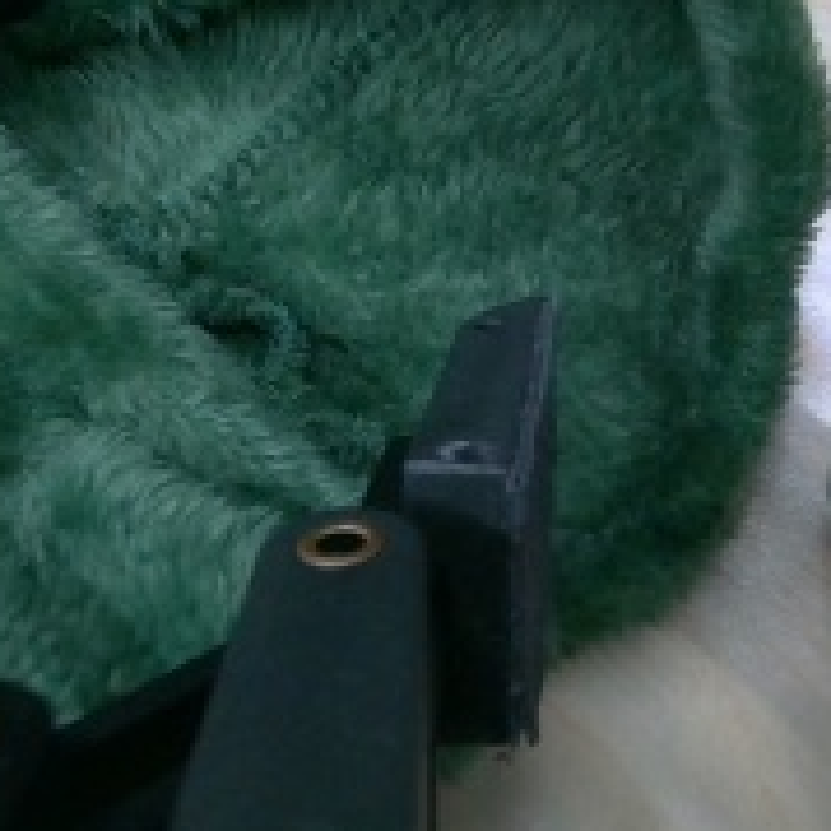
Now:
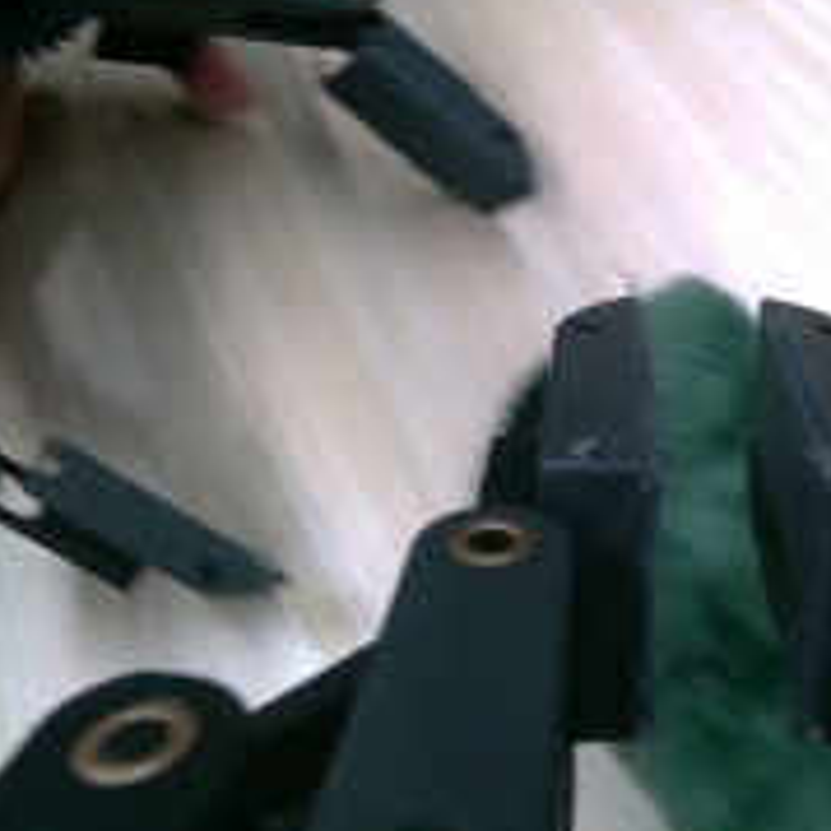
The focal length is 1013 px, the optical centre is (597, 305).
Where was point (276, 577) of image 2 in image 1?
out of view
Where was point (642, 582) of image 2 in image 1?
on the gripper
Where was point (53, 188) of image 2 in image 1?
out of view
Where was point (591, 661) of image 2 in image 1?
on the gripper
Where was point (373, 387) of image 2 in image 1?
out of view
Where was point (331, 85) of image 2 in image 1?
out of view
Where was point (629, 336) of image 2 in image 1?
on the gripper
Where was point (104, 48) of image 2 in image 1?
out of view
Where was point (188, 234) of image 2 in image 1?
out of view
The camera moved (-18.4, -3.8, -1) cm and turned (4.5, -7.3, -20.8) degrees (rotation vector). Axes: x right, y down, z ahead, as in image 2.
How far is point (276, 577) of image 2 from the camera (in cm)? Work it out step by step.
Match in image 1: out of view, so can't triangulate
Depth by eye ≈ 15.5 cm
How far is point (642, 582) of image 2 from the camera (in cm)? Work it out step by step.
Match in image 1: it moves with the camera, so can't triangulate
Depth by eye ≈ 7.4 cm
